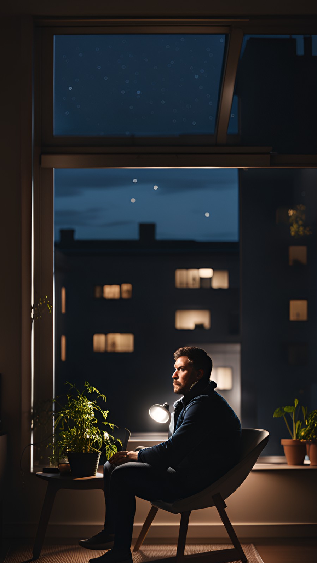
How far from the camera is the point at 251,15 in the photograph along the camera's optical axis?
14.2 ft

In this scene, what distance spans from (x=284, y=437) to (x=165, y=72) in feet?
9.56

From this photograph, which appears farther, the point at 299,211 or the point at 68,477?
the point at 299,211

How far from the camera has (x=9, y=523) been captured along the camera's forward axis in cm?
400

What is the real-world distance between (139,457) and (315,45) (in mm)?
3314

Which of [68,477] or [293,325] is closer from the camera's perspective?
[68,477]

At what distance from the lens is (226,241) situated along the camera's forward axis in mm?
4433

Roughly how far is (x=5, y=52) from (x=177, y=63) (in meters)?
1.28

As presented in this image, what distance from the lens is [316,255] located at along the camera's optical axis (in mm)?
4491

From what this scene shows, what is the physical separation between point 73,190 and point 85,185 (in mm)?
94

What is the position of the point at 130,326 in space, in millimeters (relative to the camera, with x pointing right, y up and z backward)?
(-218, -348, -4413)

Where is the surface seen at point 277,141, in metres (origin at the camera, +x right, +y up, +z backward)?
(0.91, 1.07, -4.47)

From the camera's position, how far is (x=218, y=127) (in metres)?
4.42

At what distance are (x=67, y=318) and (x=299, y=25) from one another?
9.31 feet

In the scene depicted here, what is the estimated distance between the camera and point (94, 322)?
4390 millimetres

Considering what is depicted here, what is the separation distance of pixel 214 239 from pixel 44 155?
1.42 metres

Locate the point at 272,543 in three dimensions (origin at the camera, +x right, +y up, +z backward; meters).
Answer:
(0.79, -1.81, -3.95)

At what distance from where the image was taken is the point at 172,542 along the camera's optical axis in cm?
393

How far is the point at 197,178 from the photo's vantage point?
4.46 meters

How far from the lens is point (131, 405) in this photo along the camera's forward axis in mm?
4341
